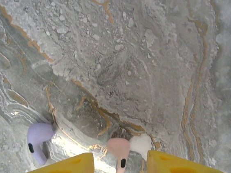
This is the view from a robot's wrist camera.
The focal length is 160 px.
> Does the end effector need a leftward or rightward shift to align with the lavender earbud located at (38, 141)?
Left
